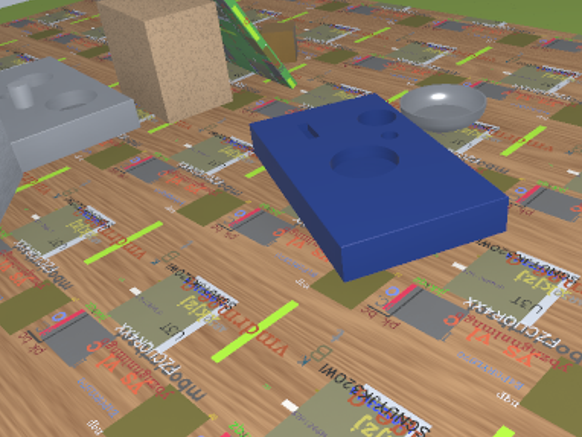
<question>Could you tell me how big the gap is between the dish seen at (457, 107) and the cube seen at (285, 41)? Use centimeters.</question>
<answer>20.2</answer>
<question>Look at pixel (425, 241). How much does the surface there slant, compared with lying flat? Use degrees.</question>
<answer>90</answer>
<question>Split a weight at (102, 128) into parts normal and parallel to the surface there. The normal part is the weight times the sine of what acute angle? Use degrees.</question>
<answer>0</answer>
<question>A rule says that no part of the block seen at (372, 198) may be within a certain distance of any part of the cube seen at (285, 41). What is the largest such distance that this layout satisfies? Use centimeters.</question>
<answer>20.1</answer>
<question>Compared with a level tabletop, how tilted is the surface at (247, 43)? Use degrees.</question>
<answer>60</answer>
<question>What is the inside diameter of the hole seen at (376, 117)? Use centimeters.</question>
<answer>3.4</answer>
